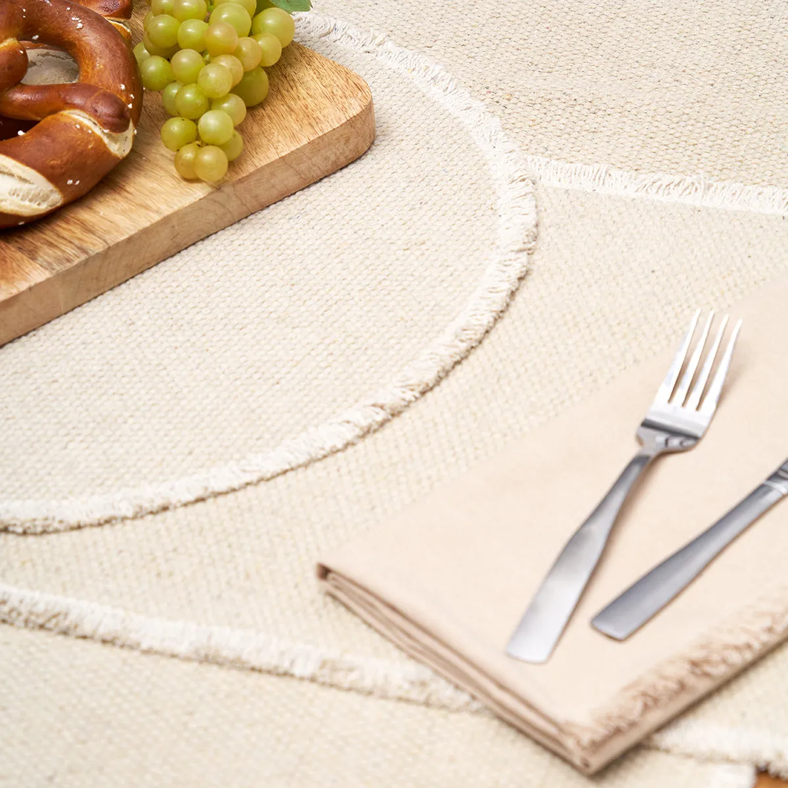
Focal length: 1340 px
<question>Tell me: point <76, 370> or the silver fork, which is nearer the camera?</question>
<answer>silver fork</answer>
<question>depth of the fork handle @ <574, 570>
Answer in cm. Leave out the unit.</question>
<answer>55.5</answer>
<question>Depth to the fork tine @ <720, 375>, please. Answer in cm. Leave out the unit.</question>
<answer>62.2</answer>
